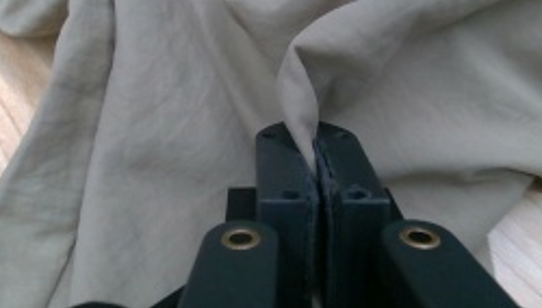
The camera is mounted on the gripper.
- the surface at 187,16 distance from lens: 13.3 cm
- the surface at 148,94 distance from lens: 12.2 cm
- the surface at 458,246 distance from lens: 6.9 cm
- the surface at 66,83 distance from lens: 13.2 cm
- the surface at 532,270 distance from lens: 12.6 cm
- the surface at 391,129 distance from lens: 12.3 cm
